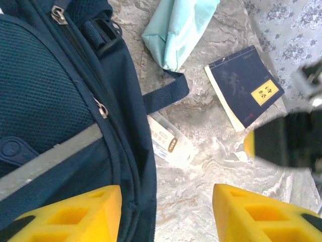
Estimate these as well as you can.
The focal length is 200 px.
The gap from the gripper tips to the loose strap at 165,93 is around 154 mm.
